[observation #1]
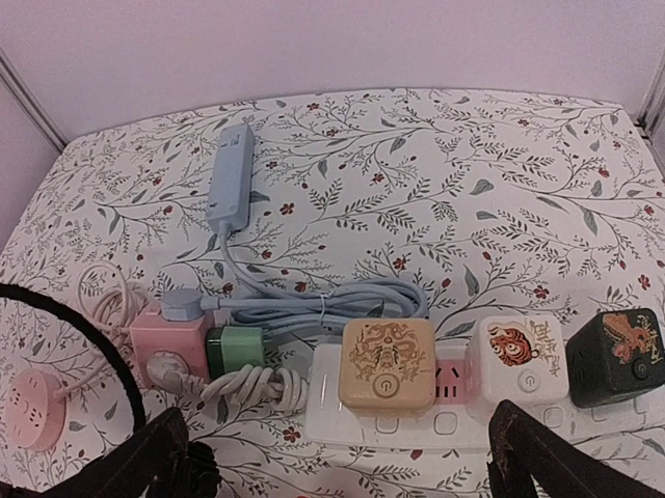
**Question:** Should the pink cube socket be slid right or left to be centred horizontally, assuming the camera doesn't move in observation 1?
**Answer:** right

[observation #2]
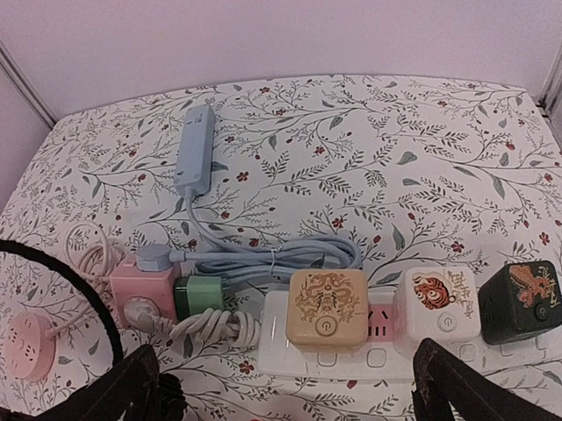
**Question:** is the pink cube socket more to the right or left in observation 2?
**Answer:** left

